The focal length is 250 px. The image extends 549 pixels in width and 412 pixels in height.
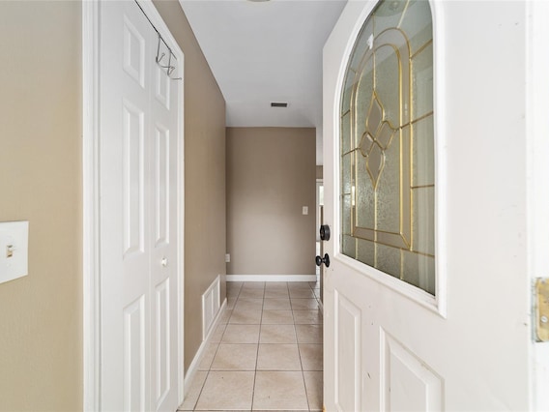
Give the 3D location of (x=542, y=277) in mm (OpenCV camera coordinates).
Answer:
(392, 104, 360)

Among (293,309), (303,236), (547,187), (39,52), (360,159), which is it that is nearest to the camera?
(547,187)

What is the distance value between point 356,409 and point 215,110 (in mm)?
2420

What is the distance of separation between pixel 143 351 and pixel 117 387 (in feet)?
0.63

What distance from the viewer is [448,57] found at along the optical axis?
0.52m

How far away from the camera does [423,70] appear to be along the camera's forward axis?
25.5 inches

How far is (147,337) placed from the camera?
1.09 meters

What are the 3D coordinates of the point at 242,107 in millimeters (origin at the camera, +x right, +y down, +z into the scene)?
(-402, -1236, 3155)

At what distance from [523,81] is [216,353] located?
2257 millimetres

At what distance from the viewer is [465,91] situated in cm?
48

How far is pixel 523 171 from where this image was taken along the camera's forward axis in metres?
0.38

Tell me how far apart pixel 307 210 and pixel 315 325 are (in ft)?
6.49

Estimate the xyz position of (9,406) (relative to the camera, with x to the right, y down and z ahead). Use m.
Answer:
(-0.55, 0.42, 0.53)

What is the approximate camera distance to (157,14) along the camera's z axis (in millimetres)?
1161

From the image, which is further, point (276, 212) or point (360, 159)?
point (276, 212)

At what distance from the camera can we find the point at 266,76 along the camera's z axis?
235cm

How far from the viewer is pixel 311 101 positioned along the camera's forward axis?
2918 millimetres

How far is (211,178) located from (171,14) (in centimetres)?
120

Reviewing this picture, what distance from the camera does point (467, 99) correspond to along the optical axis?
0.48m

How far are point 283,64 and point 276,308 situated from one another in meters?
2.52

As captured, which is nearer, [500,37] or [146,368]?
[500,37]

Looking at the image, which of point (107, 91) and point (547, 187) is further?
point (107, 91)

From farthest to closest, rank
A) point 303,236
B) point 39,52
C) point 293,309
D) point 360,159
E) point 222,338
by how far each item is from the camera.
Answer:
point 303,236
point 293,309
point 222,338
point 360,159
point 39,52
